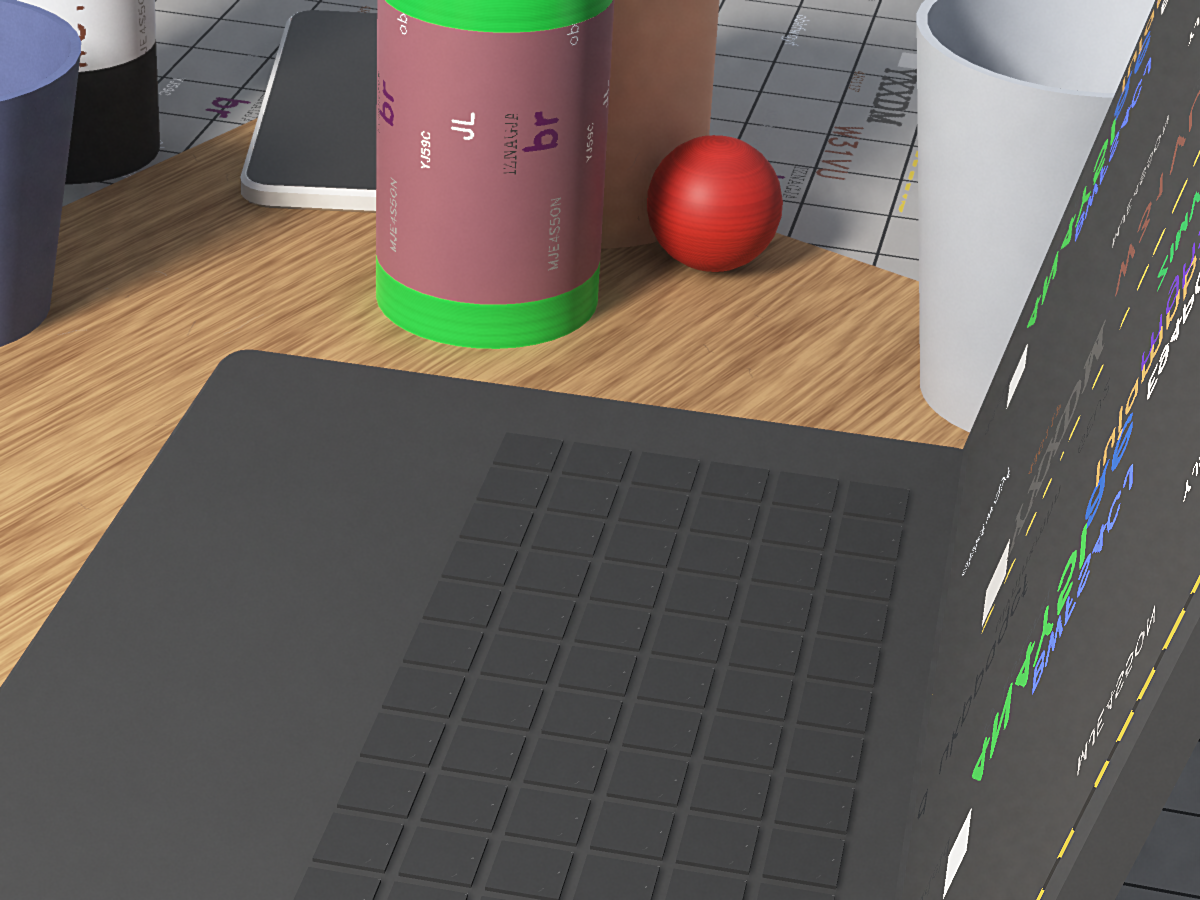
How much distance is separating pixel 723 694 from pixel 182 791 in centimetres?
12.9

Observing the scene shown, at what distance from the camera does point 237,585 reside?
2.160 feet

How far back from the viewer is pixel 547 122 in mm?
761

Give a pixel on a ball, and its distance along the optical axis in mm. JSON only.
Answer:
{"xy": [714, 203], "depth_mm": 818}

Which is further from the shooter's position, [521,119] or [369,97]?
[369,97]

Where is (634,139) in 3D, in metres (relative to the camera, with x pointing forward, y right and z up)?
(0.839, 0.011, 0.098)

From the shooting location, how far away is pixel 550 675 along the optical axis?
63.2 centimetres

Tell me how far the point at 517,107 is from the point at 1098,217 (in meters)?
0.199

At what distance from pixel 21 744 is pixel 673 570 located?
0.561 feet

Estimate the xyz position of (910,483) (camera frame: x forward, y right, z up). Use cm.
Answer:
(71.6, 8.4, -0.9)

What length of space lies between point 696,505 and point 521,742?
11.6cm

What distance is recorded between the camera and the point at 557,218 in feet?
2.558

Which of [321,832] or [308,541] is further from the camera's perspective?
[308,541]

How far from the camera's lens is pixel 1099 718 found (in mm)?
416

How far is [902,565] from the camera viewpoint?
2.234 ft

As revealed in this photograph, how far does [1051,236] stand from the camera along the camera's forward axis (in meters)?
0.717

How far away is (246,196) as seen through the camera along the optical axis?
2.855 ft

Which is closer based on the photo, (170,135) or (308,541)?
(308,541)
